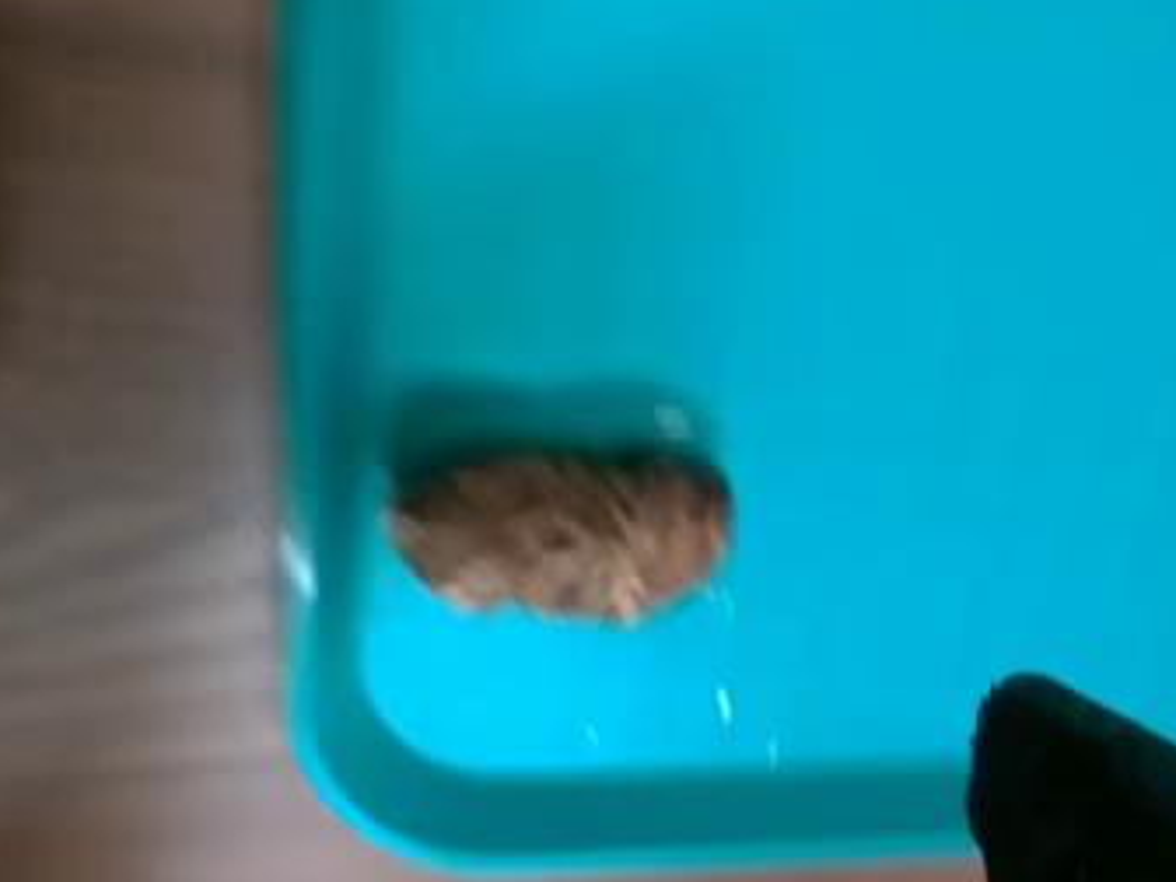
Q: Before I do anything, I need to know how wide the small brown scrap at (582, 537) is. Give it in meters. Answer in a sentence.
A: To grasp the small brown scrap at (582, 537), the gripper must open about 0.029 m.
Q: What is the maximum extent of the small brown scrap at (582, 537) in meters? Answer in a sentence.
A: The actual length of the small brown scrap at (582, 537) is close to 0.061 m.
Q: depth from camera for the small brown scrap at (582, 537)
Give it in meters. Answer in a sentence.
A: The distance from the camera to the small brown scrap at (582, 537) is 0.201 m.
